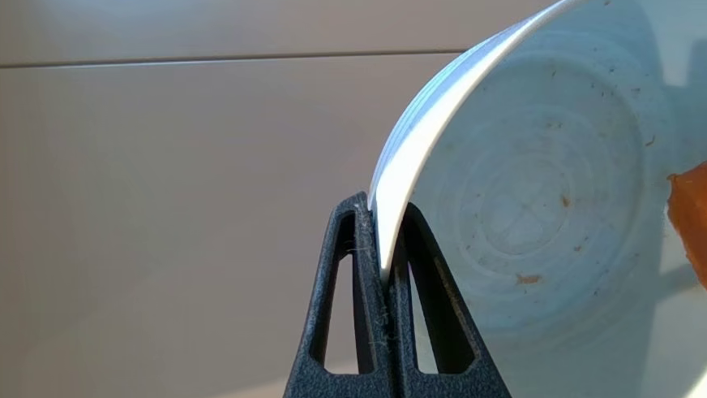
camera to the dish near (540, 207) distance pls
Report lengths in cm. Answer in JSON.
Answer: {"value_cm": 17.5}
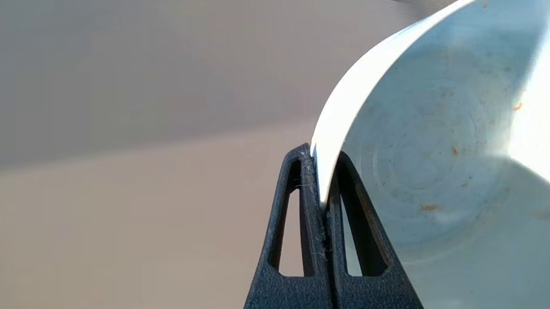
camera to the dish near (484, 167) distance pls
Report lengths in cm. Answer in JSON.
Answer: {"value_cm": 17.9}
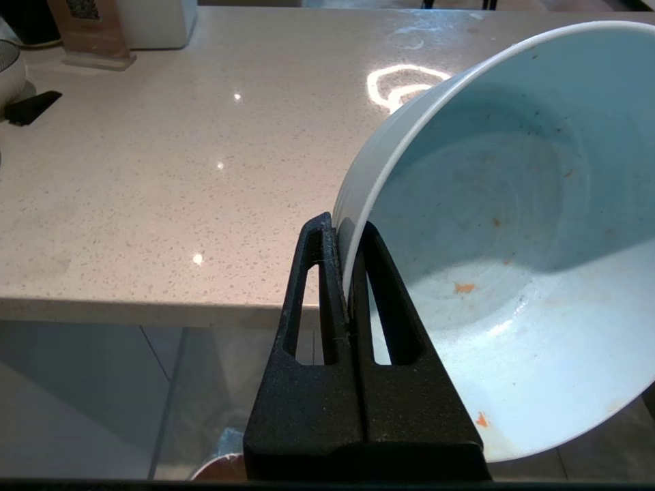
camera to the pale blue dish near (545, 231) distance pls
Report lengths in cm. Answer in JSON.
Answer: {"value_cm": 21.4}
